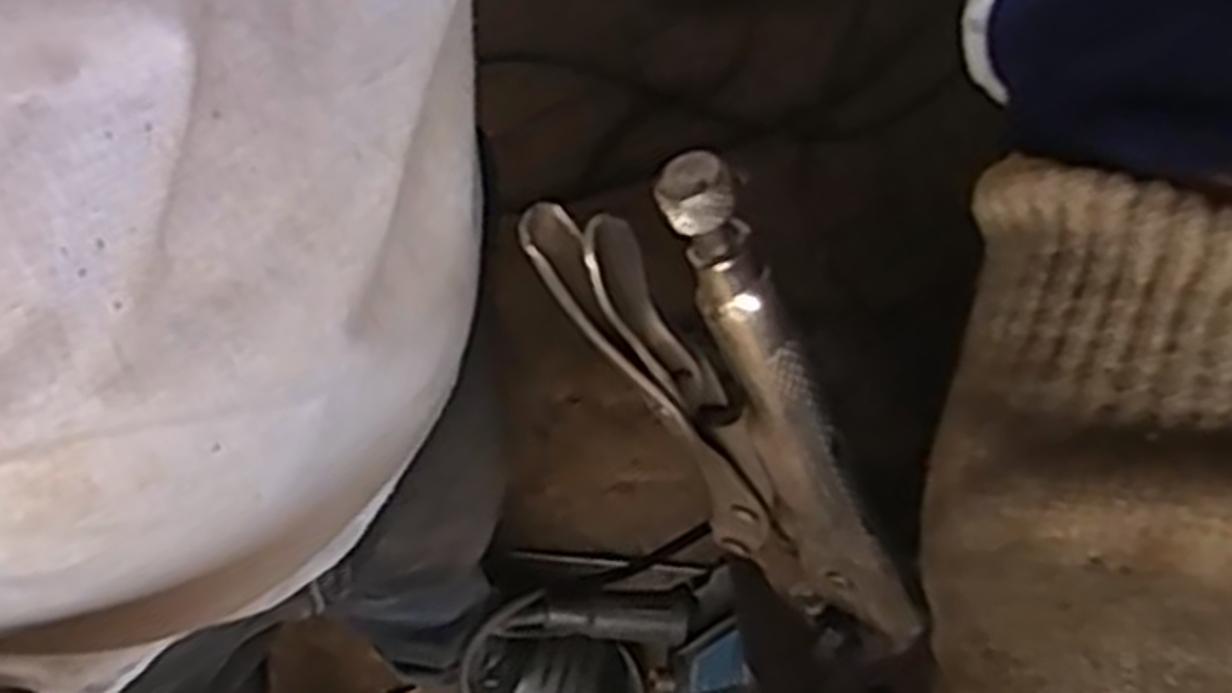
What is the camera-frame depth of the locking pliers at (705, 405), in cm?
27.2
